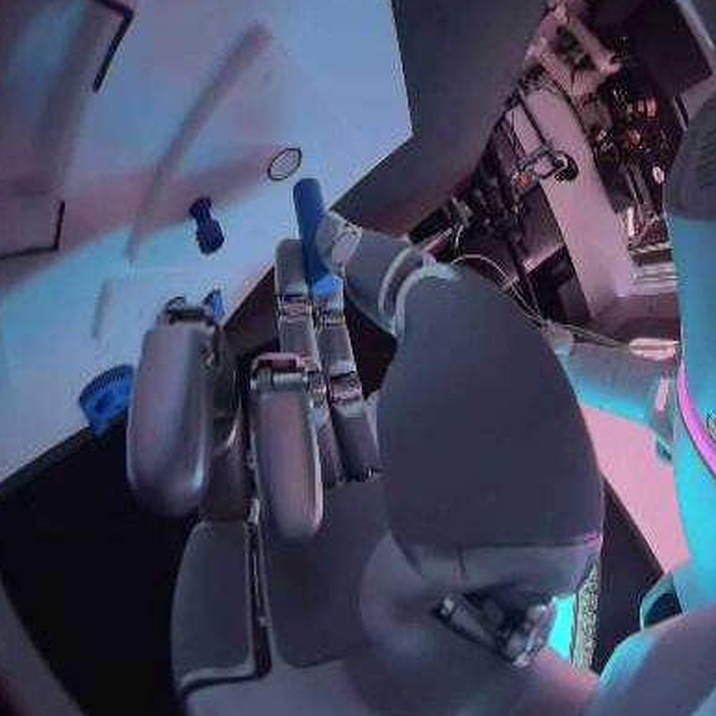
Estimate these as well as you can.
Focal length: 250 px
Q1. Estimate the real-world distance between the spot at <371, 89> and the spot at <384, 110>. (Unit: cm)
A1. 2.9 cm

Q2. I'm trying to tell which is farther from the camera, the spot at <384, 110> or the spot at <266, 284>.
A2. The spot at <266, 284>

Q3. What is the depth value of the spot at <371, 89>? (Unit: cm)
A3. 11.4 cm

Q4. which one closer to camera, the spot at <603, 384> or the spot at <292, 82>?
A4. The spot at <292, 82>

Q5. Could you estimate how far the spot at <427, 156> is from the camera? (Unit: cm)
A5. 25.6 cm

